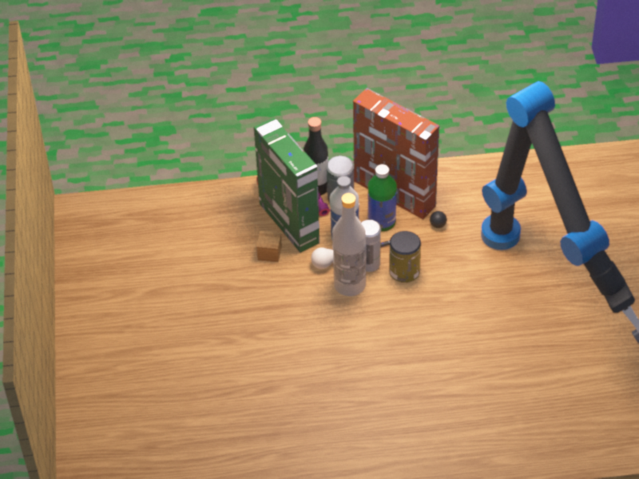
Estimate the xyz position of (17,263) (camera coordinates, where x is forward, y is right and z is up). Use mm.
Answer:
(3370, -599, -48)

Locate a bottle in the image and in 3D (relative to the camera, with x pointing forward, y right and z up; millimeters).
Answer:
(317,152), at (4084, -5, 208)

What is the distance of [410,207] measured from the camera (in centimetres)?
413.6

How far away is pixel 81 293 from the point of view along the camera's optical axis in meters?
4.012

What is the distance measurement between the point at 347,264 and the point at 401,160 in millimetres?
309

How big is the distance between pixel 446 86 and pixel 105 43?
120.4cm

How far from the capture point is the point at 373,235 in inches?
154.86

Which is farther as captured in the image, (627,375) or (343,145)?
(343,145)

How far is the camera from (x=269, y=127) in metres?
3.972

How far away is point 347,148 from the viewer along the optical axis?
5.584 meters

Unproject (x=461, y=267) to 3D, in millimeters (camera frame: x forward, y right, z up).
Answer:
(4037, 337, -65)

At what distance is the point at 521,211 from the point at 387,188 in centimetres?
36.2

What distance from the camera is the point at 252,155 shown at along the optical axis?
219.42 inches

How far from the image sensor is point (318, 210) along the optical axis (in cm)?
400.2

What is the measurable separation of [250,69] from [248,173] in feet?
1.607

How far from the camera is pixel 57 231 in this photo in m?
4.141

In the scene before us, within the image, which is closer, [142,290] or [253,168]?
[142,290]

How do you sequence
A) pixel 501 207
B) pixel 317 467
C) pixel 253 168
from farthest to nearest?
1. pixel 253 168
2. pixel 501 207
3. pixel 317 467
